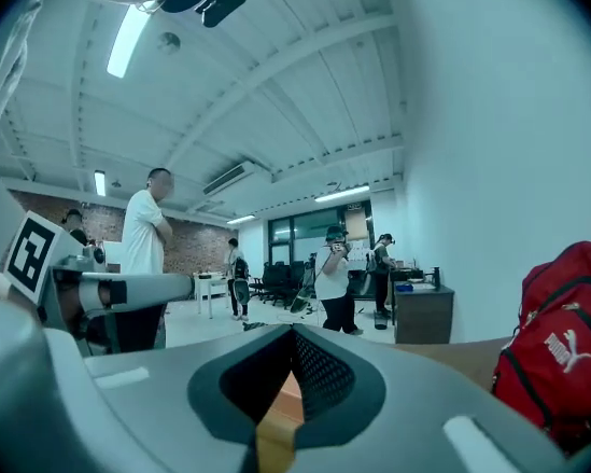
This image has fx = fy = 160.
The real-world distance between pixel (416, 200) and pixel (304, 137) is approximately 1.92m.
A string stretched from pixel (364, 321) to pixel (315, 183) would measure 3.06m.
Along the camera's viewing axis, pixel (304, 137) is 2.27m out.
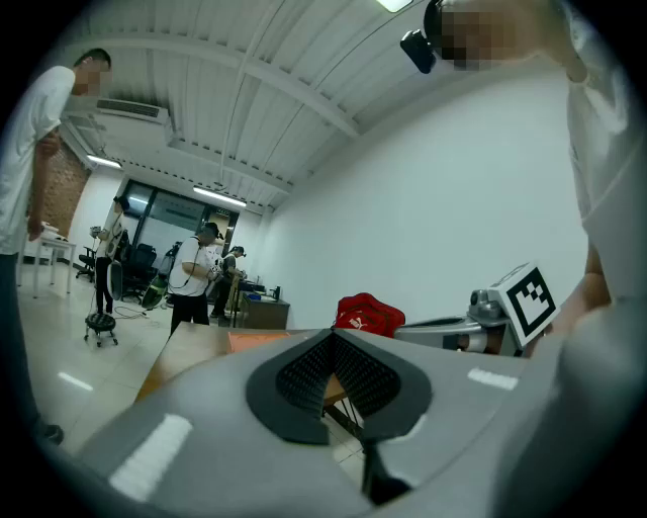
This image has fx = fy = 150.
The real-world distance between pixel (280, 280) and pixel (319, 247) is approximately 0.96m.
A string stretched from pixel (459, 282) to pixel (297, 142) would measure 2.45m.
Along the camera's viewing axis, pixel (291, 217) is 2.49m out.
